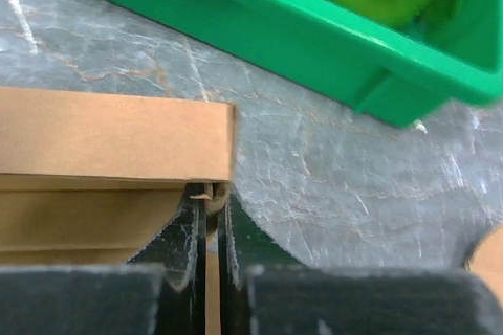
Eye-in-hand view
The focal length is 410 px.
Which vertical edge of the frame is the closest one to the green vegetable crate at (395,75), right or left? Answer in JSON. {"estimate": "right"}
Suppose a robot drags the green vegetable crate at (395,75) a little to the right. Relative to the image, is that toward the centre or away from the centre? Answer in JSON. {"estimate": "away from the centre"}
